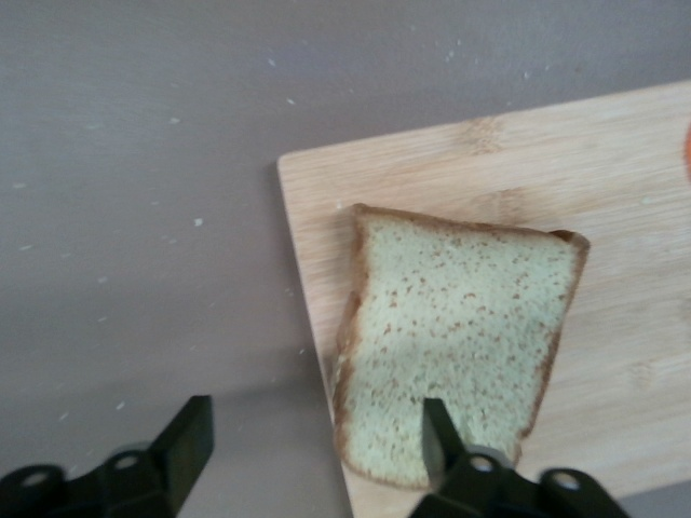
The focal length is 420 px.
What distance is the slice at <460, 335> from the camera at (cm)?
20.4 cm from the camera.
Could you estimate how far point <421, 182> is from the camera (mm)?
Roughly 203 mm.
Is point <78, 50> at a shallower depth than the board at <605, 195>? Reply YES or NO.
YES
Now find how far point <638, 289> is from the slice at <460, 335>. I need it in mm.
108 mm
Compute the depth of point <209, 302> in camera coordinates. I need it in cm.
Approximately 21.5 cm.
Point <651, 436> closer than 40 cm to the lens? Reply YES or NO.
YES
